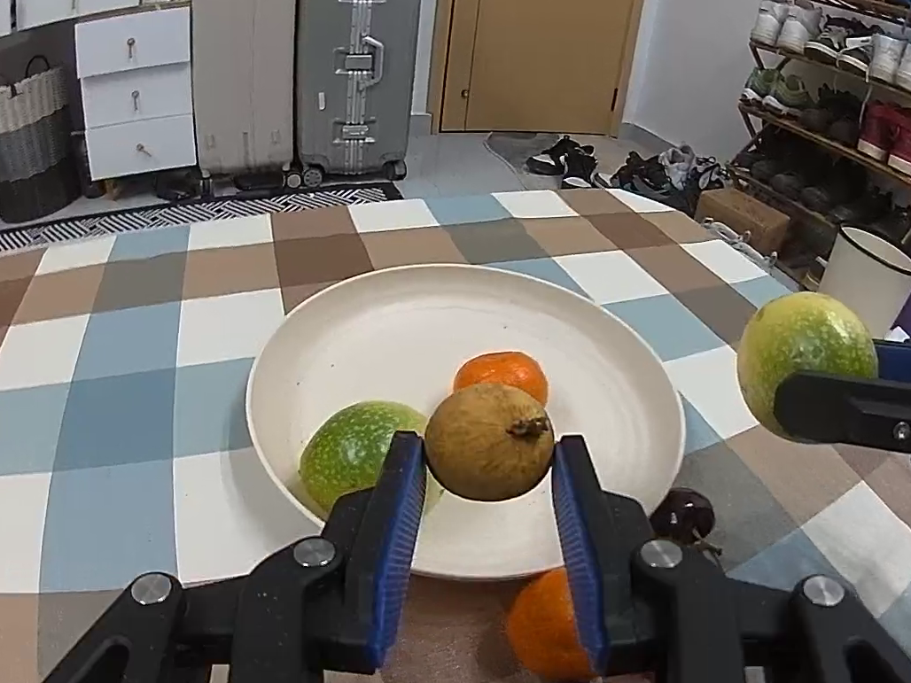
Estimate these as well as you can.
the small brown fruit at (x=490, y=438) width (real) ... 0.029m
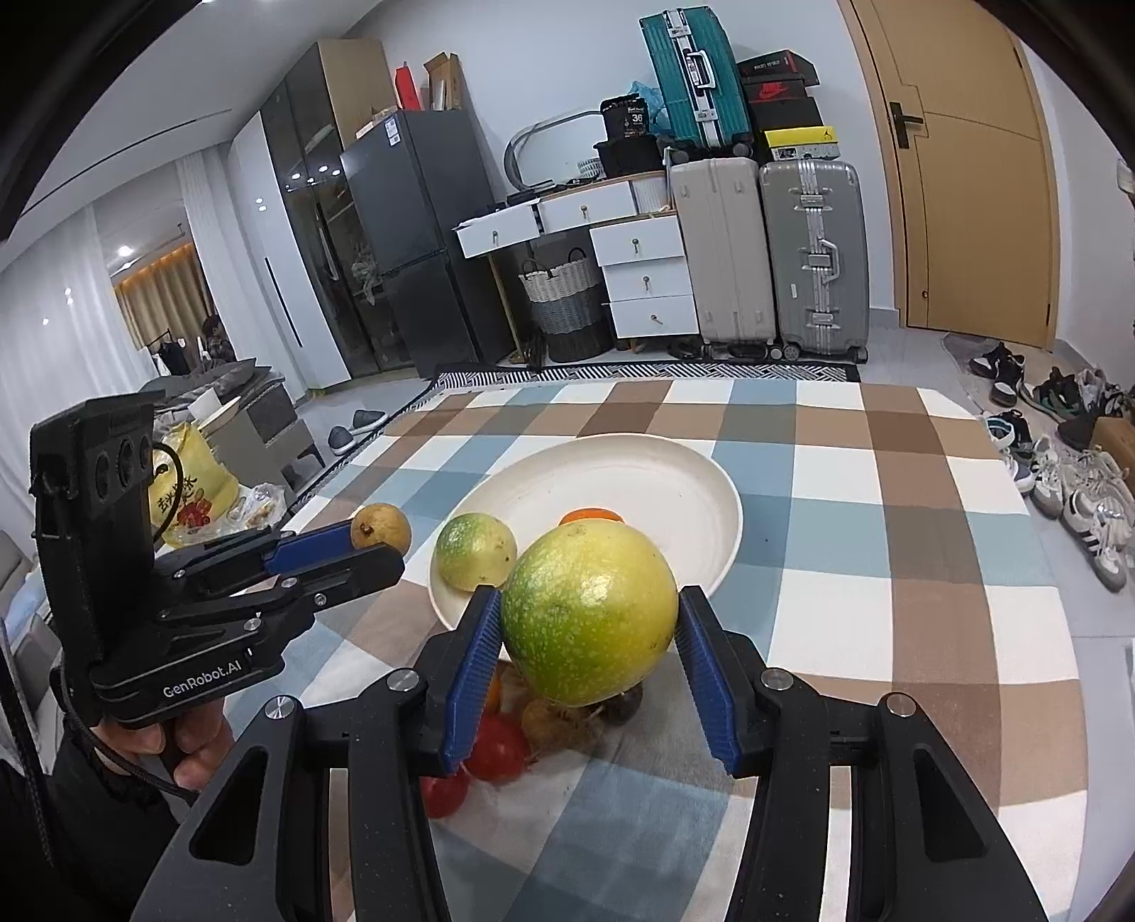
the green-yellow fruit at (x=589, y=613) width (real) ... 0.051m
